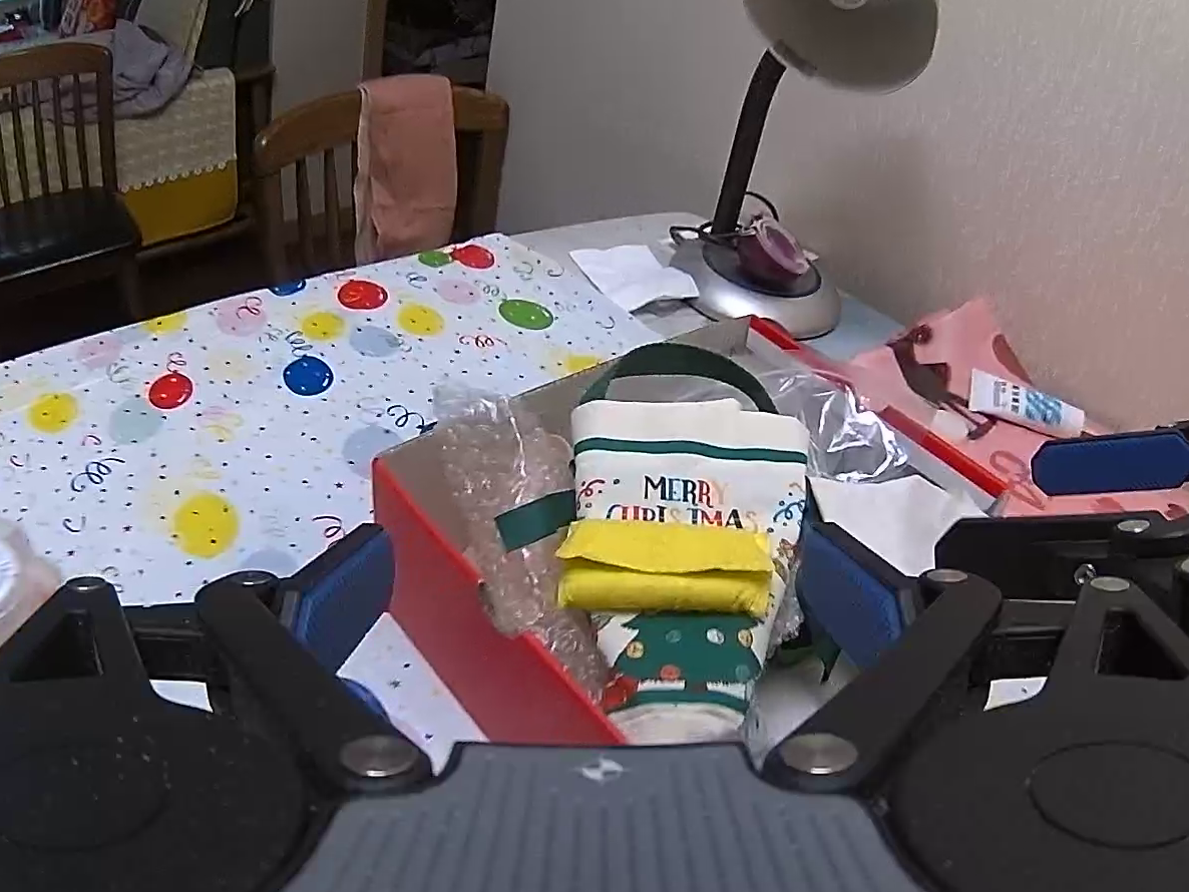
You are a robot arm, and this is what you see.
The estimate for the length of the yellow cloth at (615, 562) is 85 mm.
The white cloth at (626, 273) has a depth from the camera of 717 mm.
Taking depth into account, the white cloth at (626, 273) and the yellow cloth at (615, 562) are 457 mm apart.
